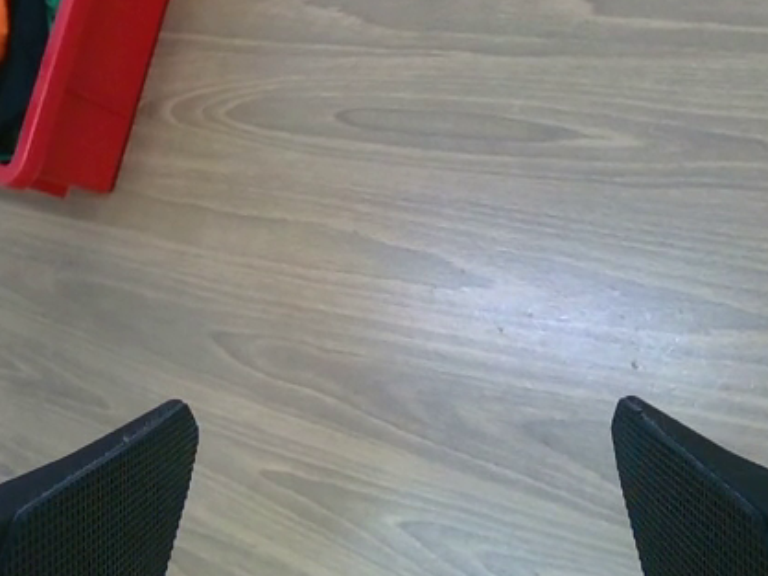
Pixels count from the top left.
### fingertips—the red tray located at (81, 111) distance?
0.442 metres

